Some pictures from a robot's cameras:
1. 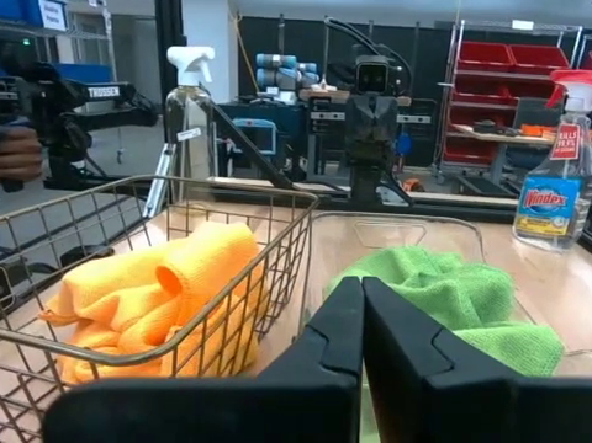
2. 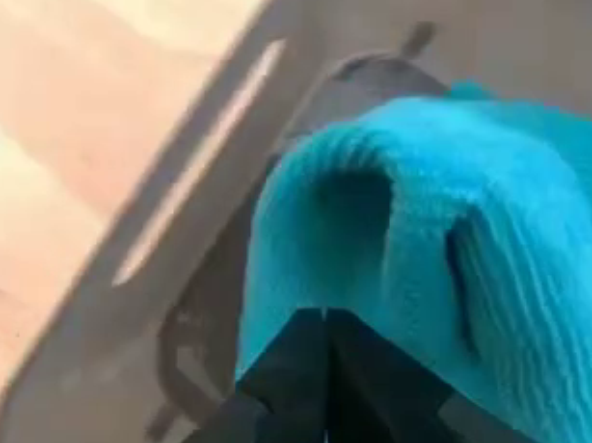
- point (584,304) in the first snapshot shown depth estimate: 45.6 centimetres
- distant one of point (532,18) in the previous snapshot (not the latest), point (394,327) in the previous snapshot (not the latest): point (532,18) in the previous snapshot (not the latest)
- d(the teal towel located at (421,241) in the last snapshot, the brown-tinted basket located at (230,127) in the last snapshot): 8.4 centimetres
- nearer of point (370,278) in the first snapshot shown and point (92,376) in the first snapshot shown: point (370,278) in the first snapshot shown
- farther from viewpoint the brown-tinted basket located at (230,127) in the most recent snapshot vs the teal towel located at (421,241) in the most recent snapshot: the brown-tinted basket
